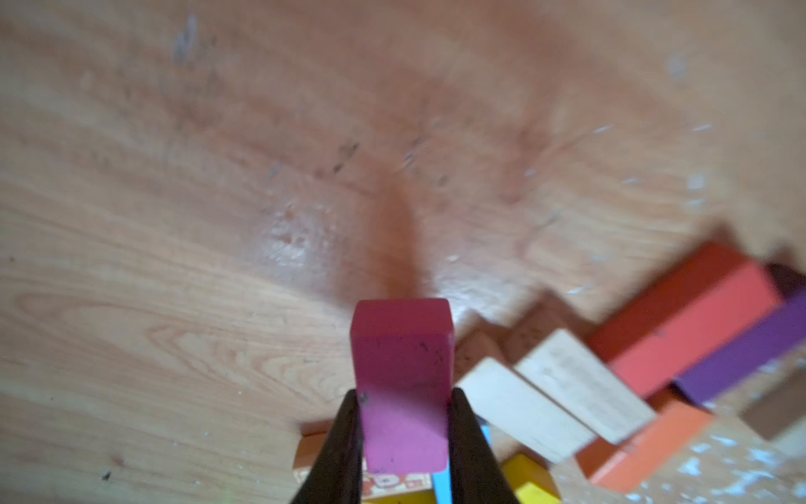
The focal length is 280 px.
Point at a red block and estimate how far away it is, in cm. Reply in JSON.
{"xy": [718, 292], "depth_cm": 10.6}
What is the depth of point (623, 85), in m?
0.089
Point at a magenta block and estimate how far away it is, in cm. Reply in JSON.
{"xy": [401, 331], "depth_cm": 7.6}
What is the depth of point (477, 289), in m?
0.114
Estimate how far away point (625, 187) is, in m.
0.102
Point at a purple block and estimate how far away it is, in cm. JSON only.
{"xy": [701, 387], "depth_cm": 12.5}
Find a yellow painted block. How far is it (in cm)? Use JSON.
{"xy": [530, 478], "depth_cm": 14.6}
